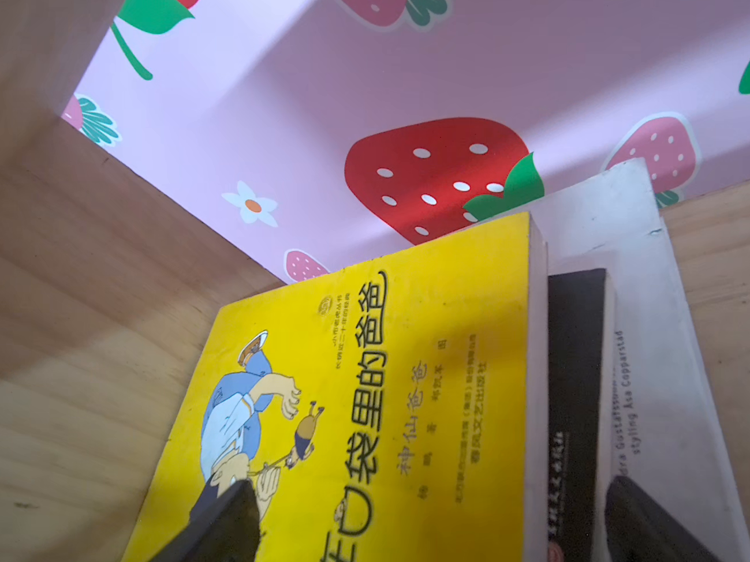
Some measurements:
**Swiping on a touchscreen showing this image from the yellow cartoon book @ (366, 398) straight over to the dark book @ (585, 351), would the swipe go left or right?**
Right

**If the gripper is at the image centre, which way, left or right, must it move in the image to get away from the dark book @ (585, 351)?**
Left

